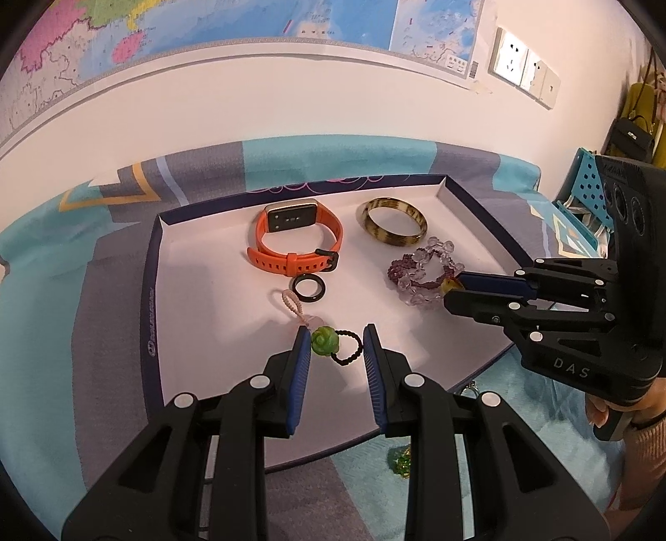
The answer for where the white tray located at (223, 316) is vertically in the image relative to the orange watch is down.
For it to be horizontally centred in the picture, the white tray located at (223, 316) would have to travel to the right.
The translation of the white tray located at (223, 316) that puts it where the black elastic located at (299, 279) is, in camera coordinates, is 4.6 centimeters to the right, 2.3 centimeters up and 2.4 centimeters forward.
